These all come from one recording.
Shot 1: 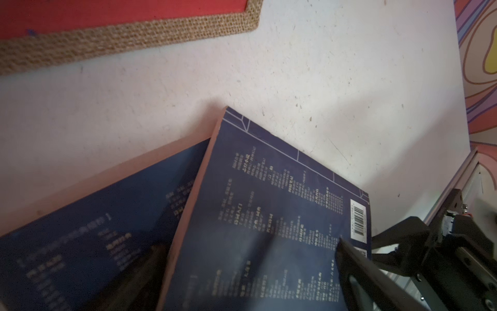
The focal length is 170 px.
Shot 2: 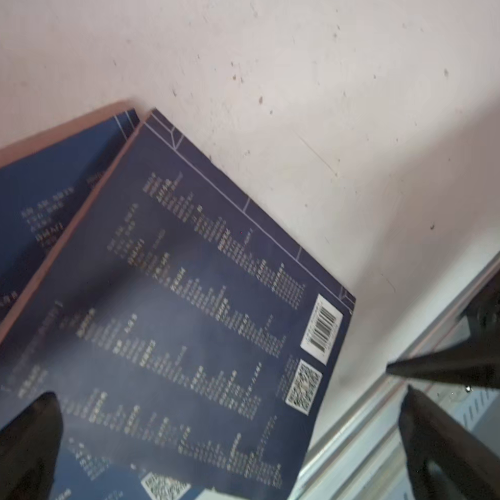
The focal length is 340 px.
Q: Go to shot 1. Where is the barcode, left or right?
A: Right
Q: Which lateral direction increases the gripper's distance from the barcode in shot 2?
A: Left
